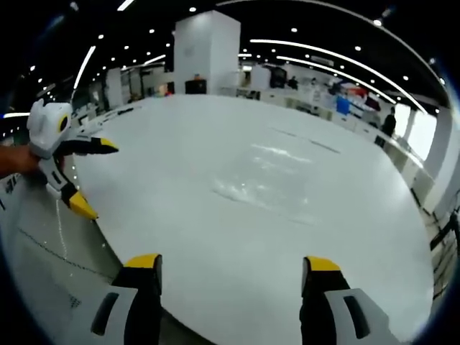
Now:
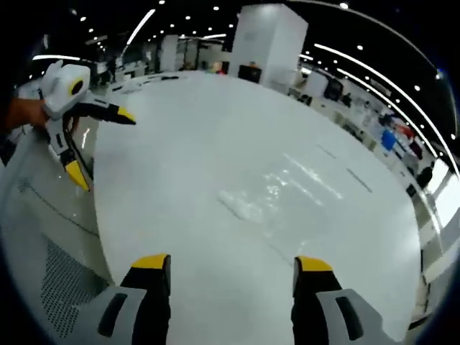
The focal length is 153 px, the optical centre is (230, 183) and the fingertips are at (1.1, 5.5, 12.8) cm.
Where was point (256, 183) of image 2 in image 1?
[237, 170]
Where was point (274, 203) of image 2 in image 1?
[259, 181]
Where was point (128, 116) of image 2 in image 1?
[111, 145]
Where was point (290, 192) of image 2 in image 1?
[268, 170]
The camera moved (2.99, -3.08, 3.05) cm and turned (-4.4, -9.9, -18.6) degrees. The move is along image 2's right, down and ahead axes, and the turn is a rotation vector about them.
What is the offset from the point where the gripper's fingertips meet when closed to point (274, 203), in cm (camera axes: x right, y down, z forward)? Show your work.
Match in image 1: (259, 181)
Lens distortion: small
With the camera's turn undone = (259, 181) rotated by (4.4, 9.9, 18.6) degrees = (288, 183)
Disparity in y = 183 - 203 = -20 px
Pixels from centre = 183 - 183 = 0 px
Depth = (focal length * move down - pixels from centre * move ahead) / disparity = (153 * (-3.08) - 0 * 3.05) / (-20) = (-471.24 - 0) / (-20) = -471.24 / (-20) = 23.6 cm
Right of the camera ≈ 7.1 cm
Down from the camera ≈ 3.3 cm
From the fingertips = (right, down, depth) - fingertips = (7.1, 3.3, 23.6) - (1.1, 5.5, 12.8) = (6.0, -2.2, 10.8) cm
Would closing now pinch that exact spot? no
